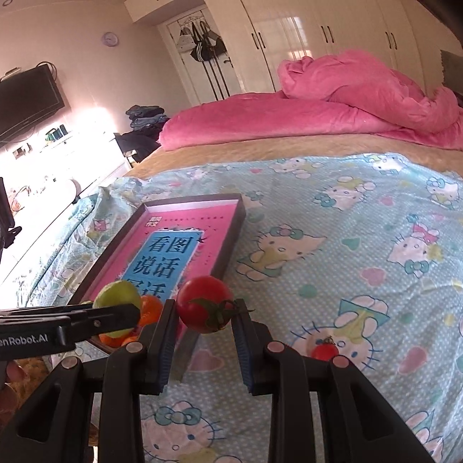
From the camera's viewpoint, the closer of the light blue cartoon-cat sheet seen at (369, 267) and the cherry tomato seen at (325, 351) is the cherry tomato.
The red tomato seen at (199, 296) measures 3.0 cm across.
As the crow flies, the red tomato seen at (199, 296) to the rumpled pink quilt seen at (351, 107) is 79.4 cm.
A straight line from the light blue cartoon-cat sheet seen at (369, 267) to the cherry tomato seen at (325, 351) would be 13.0 cm long.
